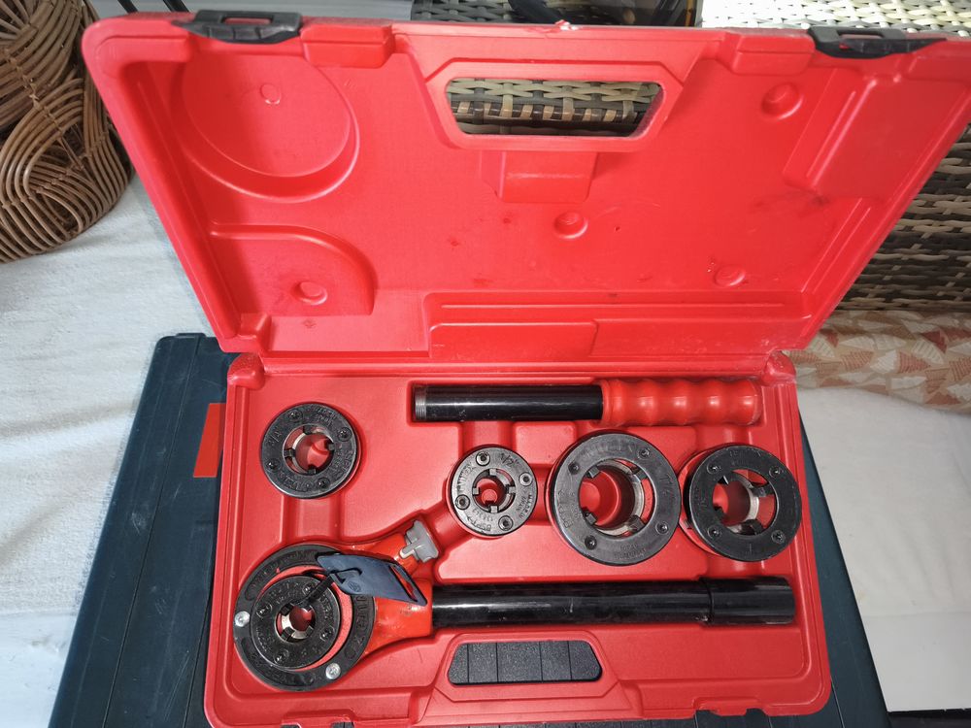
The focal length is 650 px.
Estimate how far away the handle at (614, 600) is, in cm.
40.2
